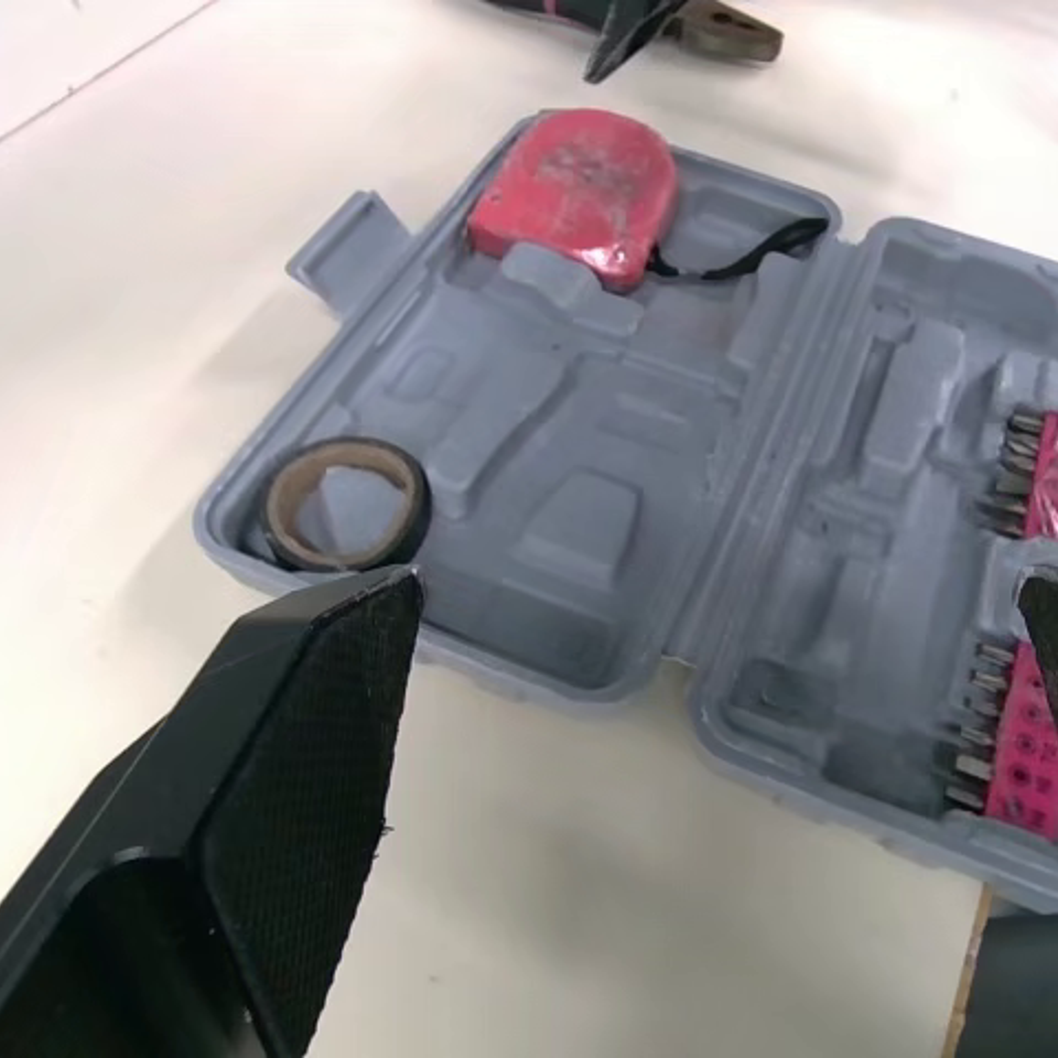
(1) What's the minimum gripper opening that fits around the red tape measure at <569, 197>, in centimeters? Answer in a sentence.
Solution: To fit around the red tape measure at <569, 197>, the fingers should spread 6 cm.
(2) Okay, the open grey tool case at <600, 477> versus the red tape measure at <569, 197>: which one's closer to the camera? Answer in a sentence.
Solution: Measured from the camera, the closer of the open grey tool case at <600, 477> and the red tape measure at <569, 197> is the open grey tool case.
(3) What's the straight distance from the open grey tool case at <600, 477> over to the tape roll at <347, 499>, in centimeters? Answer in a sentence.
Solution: The open grey tool case at <600, 477> and the tape roll at <347, 499> are 7 cm apart.
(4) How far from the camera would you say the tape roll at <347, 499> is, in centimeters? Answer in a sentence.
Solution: From the lens, the tape roll at <347, 499> is about 23 cm away.
